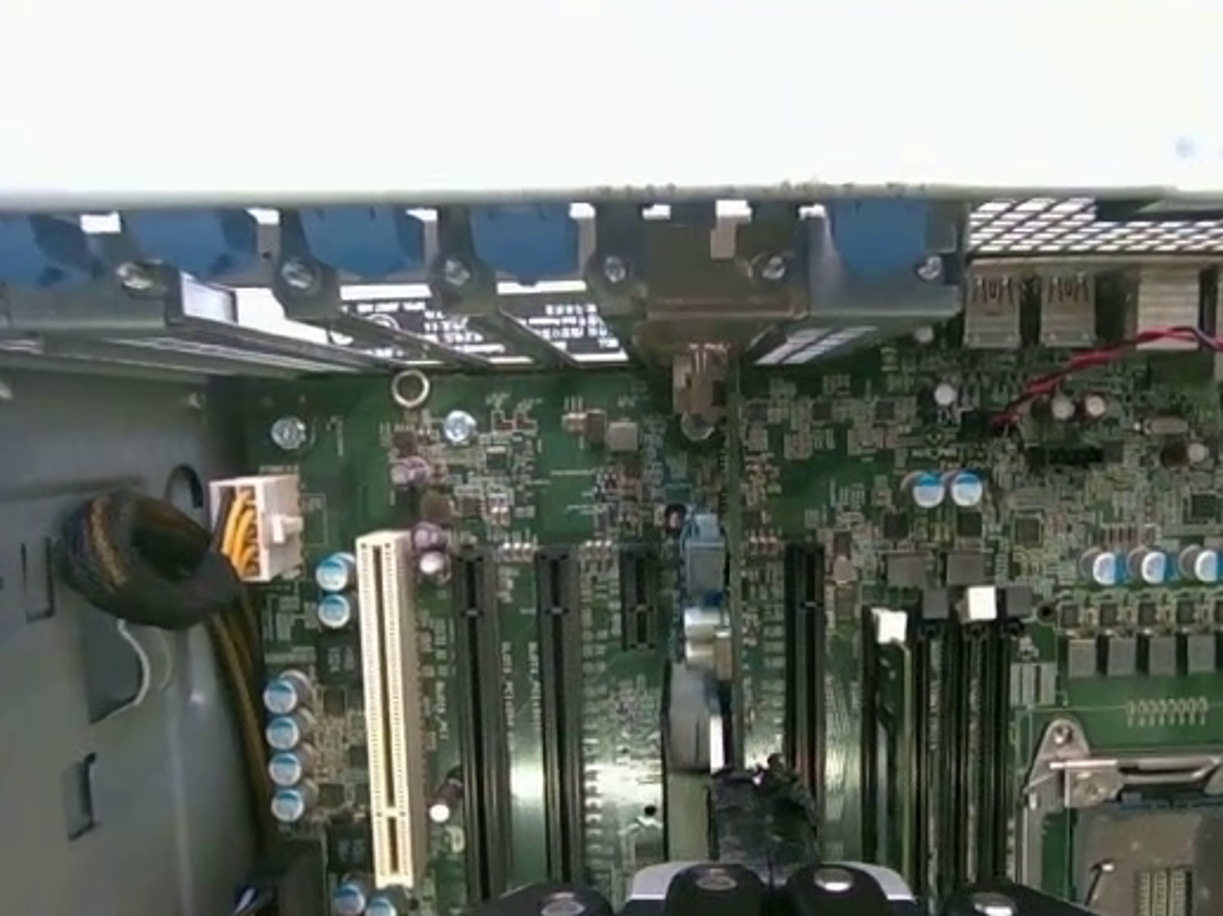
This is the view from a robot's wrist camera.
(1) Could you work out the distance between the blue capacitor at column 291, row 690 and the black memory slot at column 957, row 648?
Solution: Best guess: 165 mm.
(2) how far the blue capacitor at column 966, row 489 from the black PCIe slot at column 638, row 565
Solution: I get 83 mm.
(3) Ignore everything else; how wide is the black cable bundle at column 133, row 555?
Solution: 31 mm
